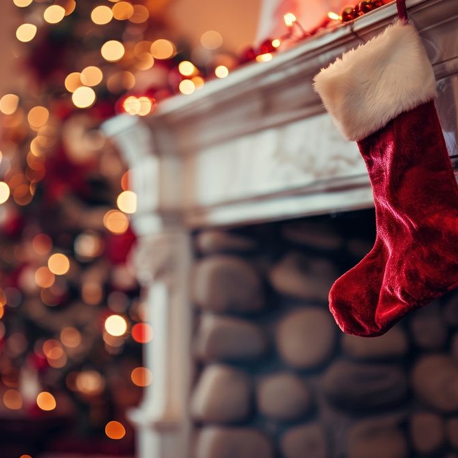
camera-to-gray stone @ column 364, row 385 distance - 1.98 m.
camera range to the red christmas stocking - 1.50 m.
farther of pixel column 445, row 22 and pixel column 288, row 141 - Pixel column 288, row 141.
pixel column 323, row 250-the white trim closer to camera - The white trim.
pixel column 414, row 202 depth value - 1.48 m.
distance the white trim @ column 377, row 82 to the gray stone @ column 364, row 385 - 0.70 m.
